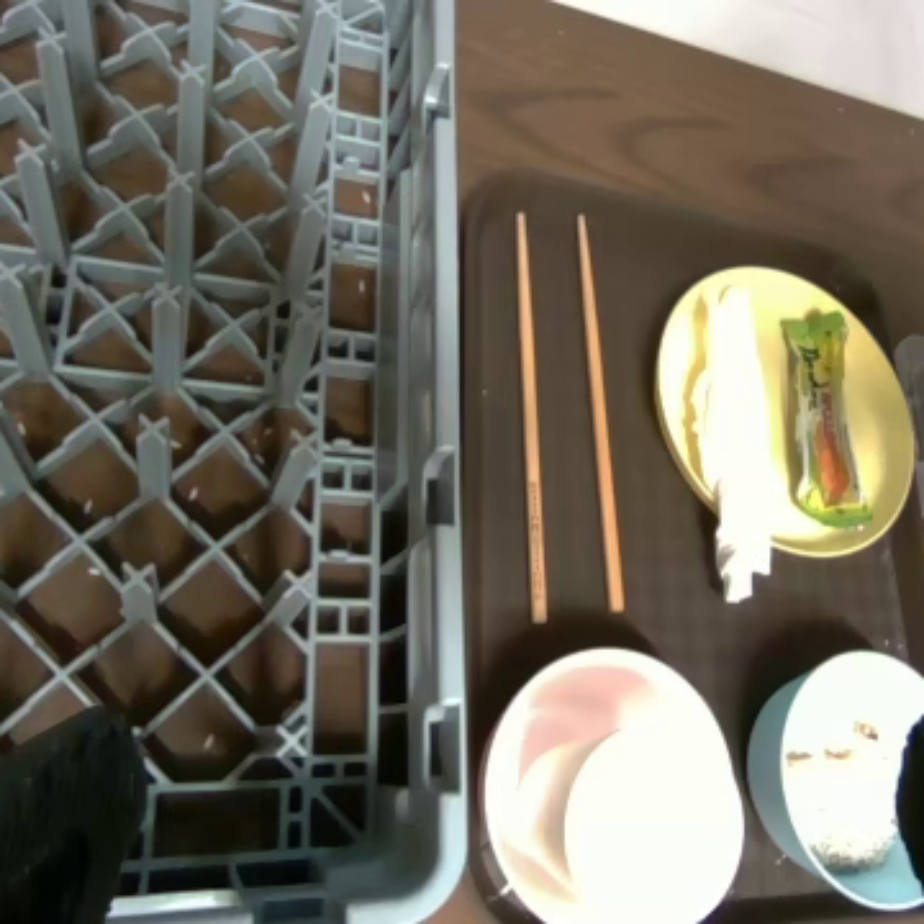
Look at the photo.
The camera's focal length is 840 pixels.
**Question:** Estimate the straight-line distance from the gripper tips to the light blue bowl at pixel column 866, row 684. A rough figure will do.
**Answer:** 16in.

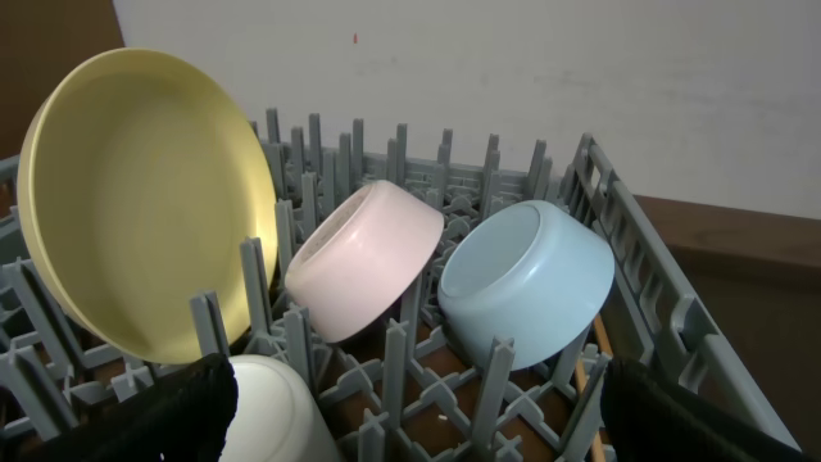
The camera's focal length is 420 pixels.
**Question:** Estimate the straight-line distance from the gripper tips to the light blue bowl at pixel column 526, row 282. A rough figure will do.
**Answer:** 6in.

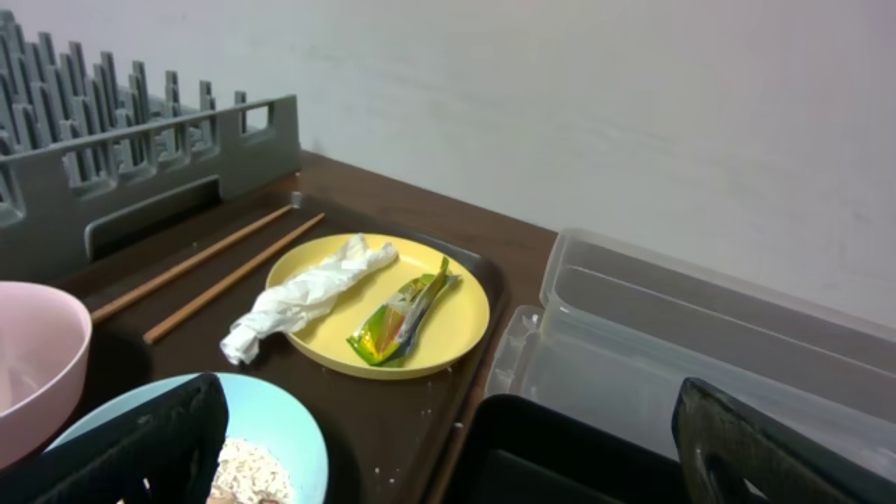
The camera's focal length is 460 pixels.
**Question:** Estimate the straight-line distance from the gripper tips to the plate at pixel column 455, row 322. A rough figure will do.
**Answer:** 11in.

